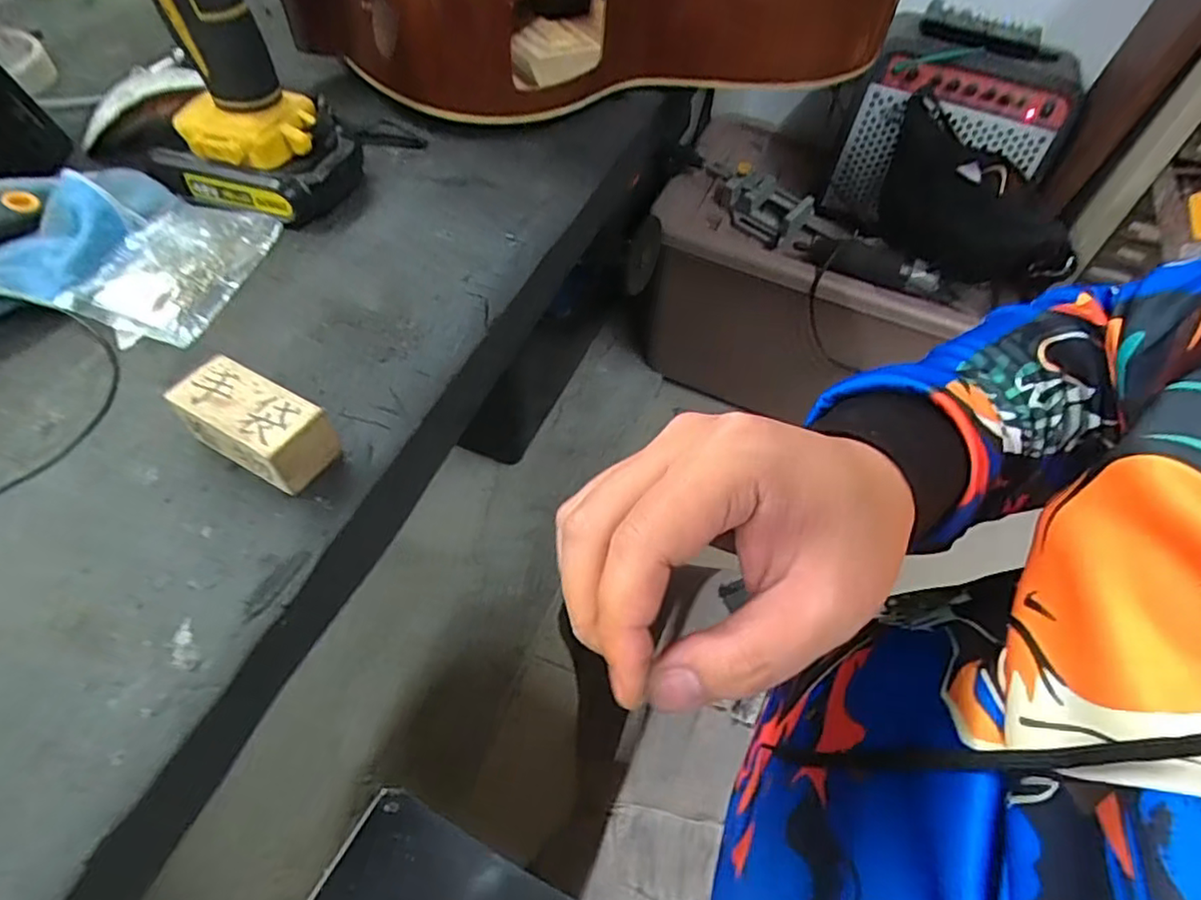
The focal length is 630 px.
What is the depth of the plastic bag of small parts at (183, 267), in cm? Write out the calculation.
Opposite edges: (119, 348), (268, 217)
Actual span ≈ 10.8 cm
Span in pixels = √((268 - 119)² + (348 - 217)²) = 198 px
Distance = focal length · actual span / span in pixels = 630 · 10.8 / 198 = 34.4 cm
